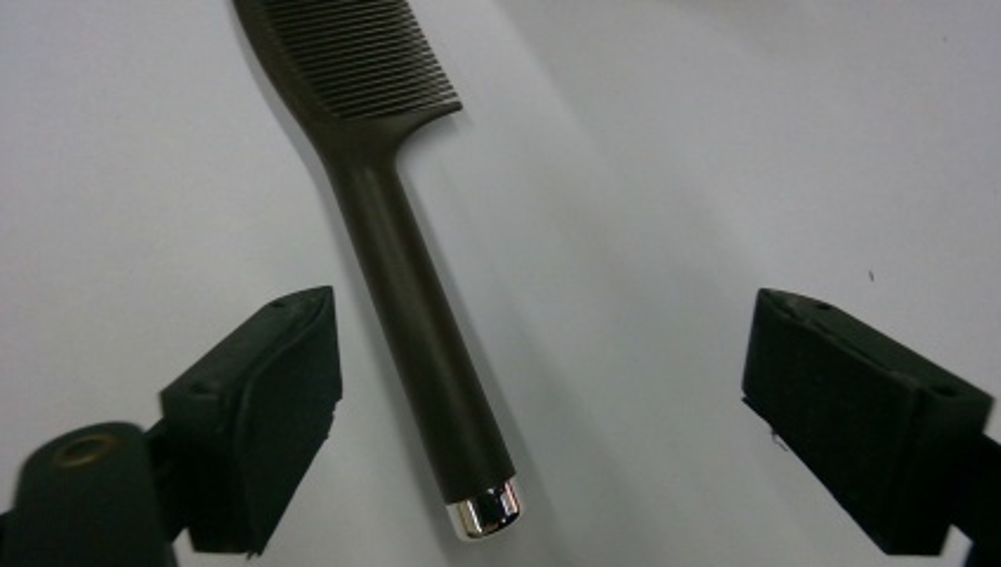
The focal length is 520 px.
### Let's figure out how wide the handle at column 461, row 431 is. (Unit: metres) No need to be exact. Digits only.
0.02

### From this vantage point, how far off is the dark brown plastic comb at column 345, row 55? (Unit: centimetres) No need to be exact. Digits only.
16

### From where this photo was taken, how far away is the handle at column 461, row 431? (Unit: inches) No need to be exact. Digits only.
5

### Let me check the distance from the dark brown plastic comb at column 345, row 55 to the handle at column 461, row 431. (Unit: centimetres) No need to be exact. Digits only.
12

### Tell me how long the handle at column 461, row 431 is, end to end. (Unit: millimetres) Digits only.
106

